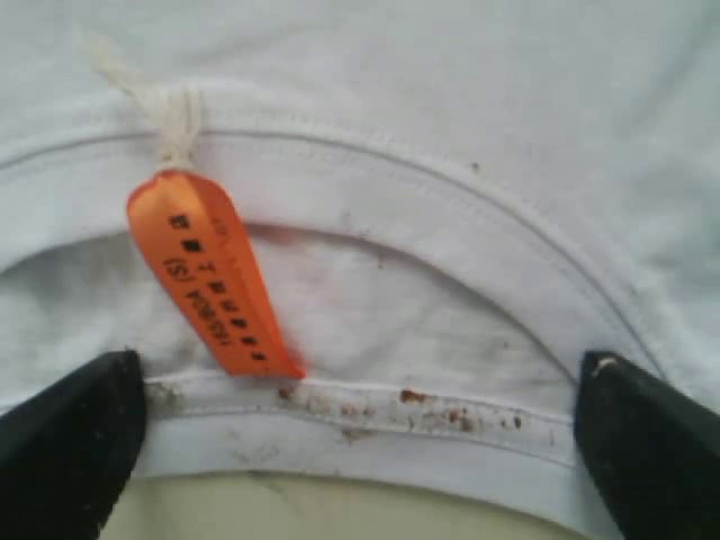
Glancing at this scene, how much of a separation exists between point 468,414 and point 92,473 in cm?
7.5

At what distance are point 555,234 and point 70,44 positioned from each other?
0.101 m

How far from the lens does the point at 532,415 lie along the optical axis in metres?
0.122

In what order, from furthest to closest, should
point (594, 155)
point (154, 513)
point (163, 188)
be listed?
point (154, 513), point (594, 155), point (163, 188)

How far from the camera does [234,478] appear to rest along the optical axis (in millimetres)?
132

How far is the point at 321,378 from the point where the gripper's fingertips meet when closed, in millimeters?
10

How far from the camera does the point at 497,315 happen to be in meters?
0.117

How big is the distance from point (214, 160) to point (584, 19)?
7.4cm

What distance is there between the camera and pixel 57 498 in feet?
0.293

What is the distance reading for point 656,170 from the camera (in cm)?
11.0

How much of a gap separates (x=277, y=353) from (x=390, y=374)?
0.026 metres

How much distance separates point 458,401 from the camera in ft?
0.400

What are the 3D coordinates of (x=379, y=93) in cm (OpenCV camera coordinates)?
(0.4, -2.9, 10.6)

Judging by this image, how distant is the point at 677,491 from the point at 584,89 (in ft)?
0.231

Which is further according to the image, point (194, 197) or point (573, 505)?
point (573, 505)

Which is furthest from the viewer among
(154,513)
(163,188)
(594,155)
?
(154,513)

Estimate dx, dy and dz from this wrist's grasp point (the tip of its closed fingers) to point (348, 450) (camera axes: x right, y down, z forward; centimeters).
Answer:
(-0.4, 1.6, 0.9)

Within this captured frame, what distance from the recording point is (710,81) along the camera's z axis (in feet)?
0.345

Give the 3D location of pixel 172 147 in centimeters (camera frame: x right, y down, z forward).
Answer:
(-3.6, -1.9, 10.9)

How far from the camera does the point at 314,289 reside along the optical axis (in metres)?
0.117

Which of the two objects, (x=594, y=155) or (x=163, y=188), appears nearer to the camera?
(x=163, y=188)

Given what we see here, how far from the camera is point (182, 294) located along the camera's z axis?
0.099 m

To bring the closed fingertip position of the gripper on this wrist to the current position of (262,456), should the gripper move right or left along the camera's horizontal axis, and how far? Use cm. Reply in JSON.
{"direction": "left", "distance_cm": 2.4}

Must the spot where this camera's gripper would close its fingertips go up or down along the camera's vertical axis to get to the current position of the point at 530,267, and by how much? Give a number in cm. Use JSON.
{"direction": "up", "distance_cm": 2.7}

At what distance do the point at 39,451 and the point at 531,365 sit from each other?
0.092 meters

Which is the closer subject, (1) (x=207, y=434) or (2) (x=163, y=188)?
(2) (x=163, y=188)

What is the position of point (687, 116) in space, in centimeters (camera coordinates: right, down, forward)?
(6.3, -2.5, 10.7)
